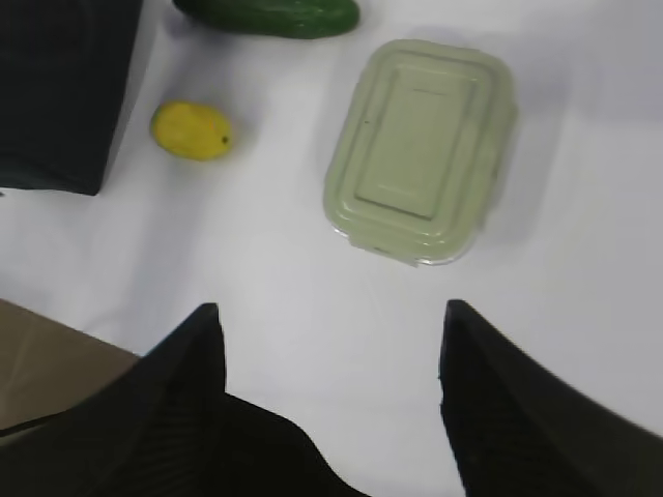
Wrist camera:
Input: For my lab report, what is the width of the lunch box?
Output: 11.3cm
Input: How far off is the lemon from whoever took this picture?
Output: 39.7cm
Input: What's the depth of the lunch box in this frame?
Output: 33.6cm
